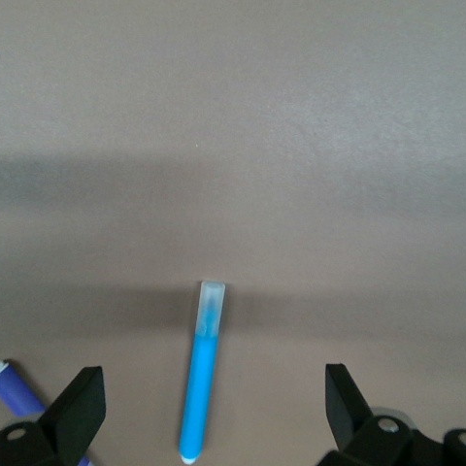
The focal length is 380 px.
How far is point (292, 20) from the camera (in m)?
0.21
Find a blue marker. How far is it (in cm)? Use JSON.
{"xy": [213, 290], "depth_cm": 24.1}
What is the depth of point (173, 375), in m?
0.26
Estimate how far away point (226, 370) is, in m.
0.26
